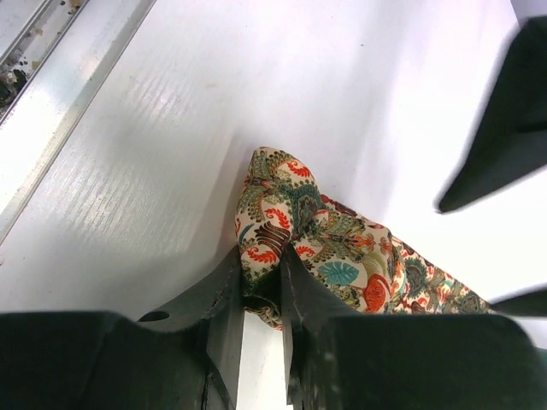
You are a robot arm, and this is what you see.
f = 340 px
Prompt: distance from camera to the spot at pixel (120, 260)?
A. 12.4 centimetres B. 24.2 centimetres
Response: A. 12.4 centimetres

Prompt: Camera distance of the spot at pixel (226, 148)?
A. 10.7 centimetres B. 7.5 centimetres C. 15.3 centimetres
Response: C. 15.3 centimetres

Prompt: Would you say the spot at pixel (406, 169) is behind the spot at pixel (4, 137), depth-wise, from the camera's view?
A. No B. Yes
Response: B. Yes

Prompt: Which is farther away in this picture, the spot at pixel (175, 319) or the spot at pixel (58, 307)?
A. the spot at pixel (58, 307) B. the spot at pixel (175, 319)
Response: A. the spot at pixel (58, 307)

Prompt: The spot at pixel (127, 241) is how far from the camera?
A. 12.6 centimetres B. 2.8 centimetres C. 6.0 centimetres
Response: A. 12.6 centimetres

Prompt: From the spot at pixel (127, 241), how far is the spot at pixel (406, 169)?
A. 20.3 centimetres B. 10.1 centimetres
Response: A. 20.3 centimetres

